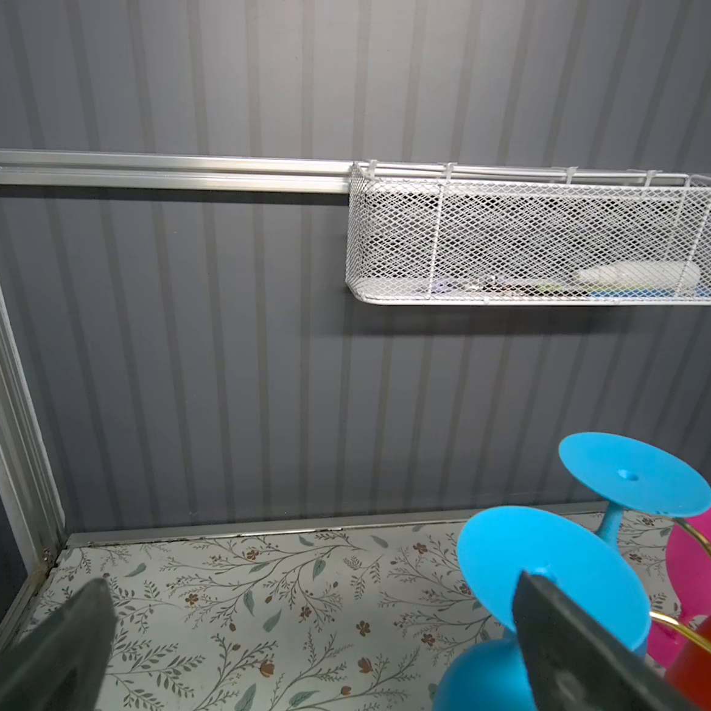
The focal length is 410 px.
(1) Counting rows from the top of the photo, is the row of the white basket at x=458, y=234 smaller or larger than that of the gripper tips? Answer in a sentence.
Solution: The row number is smaller for the white basket at x=458, y=234.
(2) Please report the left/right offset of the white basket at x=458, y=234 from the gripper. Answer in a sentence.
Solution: With respect to the gripper tips, the lateral displacement of the white basket at x=458, y=234 is 0.137 metres to the right.
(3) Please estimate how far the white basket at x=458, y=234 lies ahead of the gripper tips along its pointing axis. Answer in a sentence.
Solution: Only counting the approach direction, the white basket at x=458, y=234 is forward of the fingertip plane by 0.326 metres.
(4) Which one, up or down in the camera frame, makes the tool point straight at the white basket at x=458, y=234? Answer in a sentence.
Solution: In the camera picture, the jaws need to travel toward the white basket at x=458, y=234 by going up.
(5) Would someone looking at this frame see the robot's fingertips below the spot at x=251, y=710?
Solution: No.
